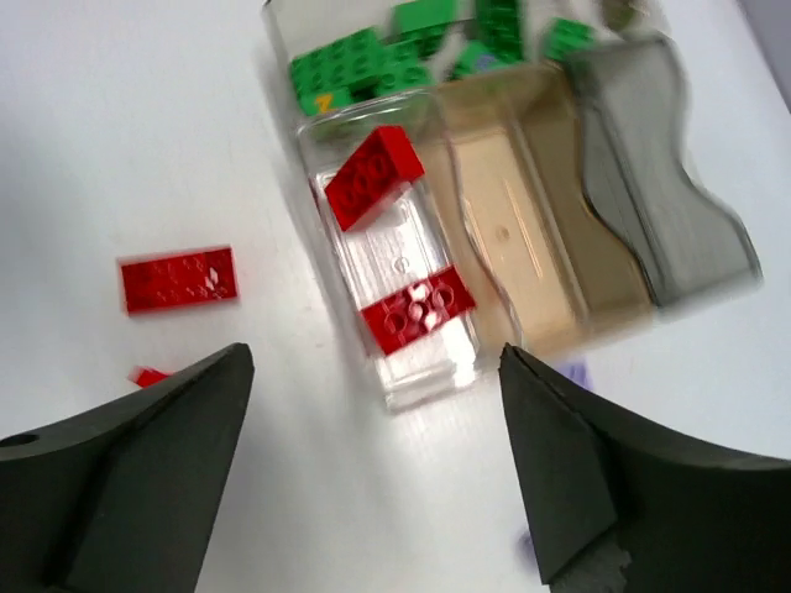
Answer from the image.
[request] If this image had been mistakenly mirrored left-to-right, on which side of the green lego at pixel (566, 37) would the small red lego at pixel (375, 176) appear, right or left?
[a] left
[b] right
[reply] [b] right
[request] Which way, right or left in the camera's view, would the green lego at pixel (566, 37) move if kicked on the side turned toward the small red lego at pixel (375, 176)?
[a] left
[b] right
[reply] [b] right
